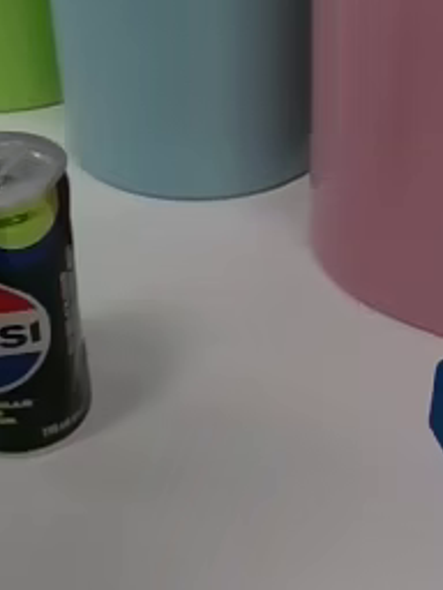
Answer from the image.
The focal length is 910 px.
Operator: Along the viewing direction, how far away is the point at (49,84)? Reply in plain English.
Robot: I'd estimate 54.8 cm.
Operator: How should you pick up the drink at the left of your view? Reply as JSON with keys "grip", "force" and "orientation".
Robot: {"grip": "close around the sides of the body", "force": "gentle but firm, to avoid denting the thin metal", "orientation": "keep upright in case it is open or could leak"}
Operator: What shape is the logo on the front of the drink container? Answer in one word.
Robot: Circular
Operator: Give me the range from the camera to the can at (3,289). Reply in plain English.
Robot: Depth: 28.2 cm.
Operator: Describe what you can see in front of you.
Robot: A dark Pepsi can stands on a plain, pale surface at the left, partly cut off by the edge of the view. Behind it are the lower parts of three rounded containers, coloured green, grey-blue and pink. A small piece of something blue pokes in at the right edge.
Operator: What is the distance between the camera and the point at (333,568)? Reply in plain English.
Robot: I'd say 29.5 cm.
